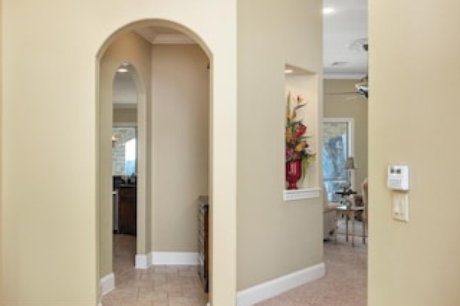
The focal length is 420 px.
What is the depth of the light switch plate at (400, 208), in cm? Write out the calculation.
Edge pixels: (400, 191), (400, 221)
True size ≈ 13.8 cm
Size in pixels = 221 - 191 = 30 px
Distance from the camera = focal length · true size / size in pixels = 420 · 13.8 / 30 = 193.2 cm
